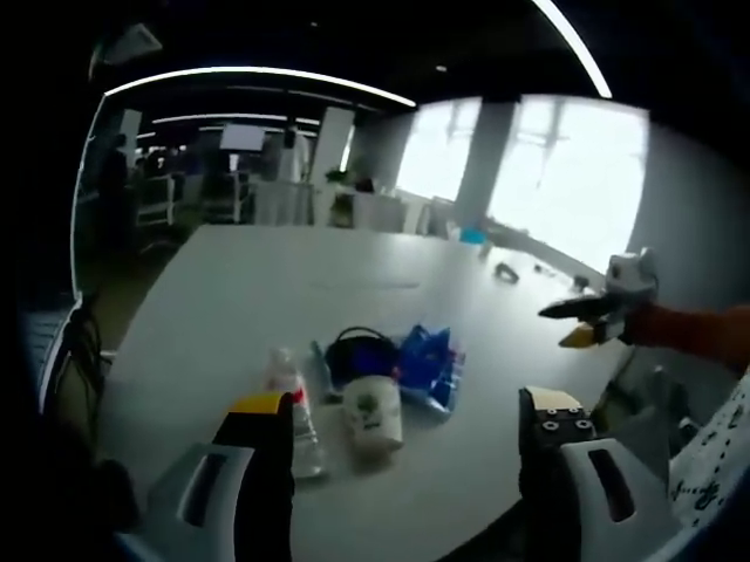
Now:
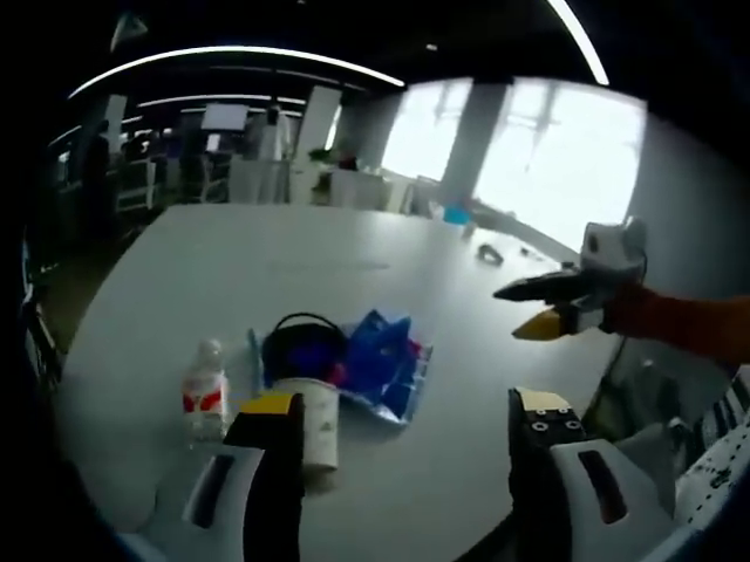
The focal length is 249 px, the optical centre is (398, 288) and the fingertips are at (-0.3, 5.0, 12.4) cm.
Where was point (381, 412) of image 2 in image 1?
[431, 403]
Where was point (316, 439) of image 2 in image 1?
[386, 421]
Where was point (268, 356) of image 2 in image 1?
[333, 362]
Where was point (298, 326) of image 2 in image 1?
[356, 337]
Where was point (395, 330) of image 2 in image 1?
[436, 340]
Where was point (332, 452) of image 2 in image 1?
[398, 431]
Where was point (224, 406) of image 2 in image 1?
[306, 402]
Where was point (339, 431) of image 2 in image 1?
[401, 416]
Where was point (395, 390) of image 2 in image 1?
[440, 387]
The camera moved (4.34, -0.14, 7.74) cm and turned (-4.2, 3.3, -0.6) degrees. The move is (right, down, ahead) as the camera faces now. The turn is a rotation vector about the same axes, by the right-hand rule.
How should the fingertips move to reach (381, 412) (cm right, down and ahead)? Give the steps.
Same point in image 1: (431, 403)
Lens distortion: too large to triangulate
Depth by eye ~ 24.1 cm
Right of the camera ~ -1.8 cm
Down from the camera ~ 13.1 cm
From the fingertips = (right, down, depth) - fingertips = (-1.8, 13.1, 24.1) - (-0.3, 5.0, 12.4) = (-1.5, 8.1, 11.7) cm
If I closed now, would that point be between the fingertips? no
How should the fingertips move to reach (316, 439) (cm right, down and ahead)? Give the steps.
Same point in image 1: (386, 421)
Lens distortion: too large to triangulate
Depth by eye ~ 17.2 cm
Right of the camera ~ -6.8 cm
Down from the camera ~ 12.6 cm
From the fingertips = (right, down, depth) - fingertips = (-6.8, 12.6, 17.2) - (-0.3, 5.0, 12.4) = (-6.5, 7.6, 4.8) cm
If I closed now, would that point be between the fingertips? no
